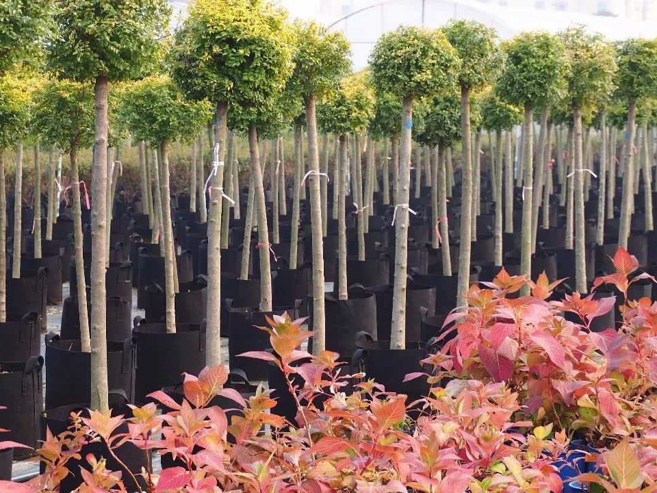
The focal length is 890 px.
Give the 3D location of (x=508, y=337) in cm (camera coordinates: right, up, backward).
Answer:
(45, -23, -224)

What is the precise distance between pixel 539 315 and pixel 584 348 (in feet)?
1.18

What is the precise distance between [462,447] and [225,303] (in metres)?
5.52

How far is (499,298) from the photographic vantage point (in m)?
2.48

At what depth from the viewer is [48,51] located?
406 centimetres

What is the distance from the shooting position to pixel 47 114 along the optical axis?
5811 millimetres

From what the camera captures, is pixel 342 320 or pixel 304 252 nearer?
pixel 342 320

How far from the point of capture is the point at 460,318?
99.3 inches

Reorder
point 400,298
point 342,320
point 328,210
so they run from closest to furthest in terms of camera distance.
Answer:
point 400,298 → point 342,320 → point 328,210

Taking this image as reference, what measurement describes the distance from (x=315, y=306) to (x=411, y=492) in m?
3.75

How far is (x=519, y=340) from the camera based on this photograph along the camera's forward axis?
229cm

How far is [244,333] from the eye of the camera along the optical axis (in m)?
6.20

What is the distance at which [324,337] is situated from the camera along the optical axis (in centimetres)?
564

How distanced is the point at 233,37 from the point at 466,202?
7.82 ft

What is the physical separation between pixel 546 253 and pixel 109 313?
4638mm

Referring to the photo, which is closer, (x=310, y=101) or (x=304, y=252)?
(x=310, y=101)

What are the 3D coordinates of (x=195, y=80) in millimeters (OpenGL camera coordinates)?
(-679, 847, -4530)

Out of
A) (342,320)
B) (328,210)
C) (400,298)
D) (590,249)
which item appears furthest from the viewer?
(328,210)

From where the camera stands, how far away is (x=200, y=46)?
14.9 ft

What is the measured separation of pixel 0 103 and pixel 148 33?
1.54m

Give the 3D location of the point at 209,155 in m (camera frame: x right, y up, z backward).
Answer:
(-1.62, 1.25, -12.10)

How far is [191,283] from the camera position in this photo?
7594mm

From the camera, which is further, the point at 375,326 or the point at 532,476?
the point at 375,326
